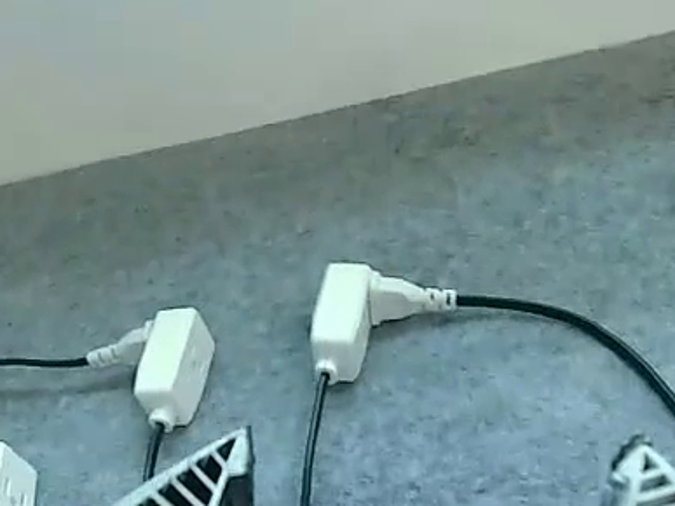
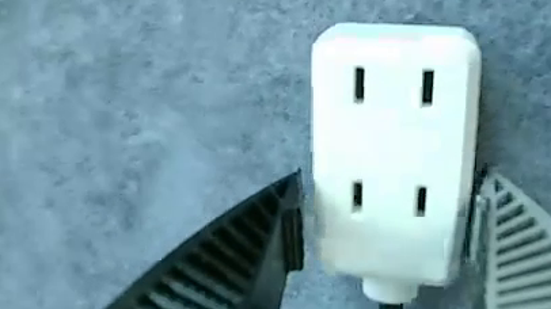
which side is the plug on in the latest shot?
right

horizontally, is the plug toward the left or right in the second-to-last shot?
left

